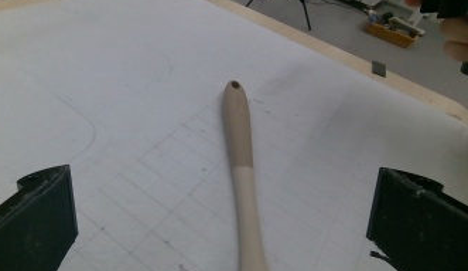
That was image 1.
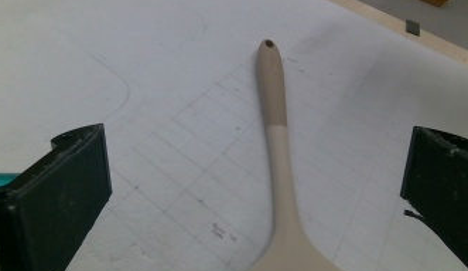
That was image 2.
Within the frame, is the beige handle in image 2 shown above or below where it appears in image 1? above
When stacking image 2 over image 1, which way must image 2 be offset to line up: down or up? down
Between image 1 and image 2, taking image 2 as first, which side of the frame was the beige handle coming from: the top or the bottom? the top
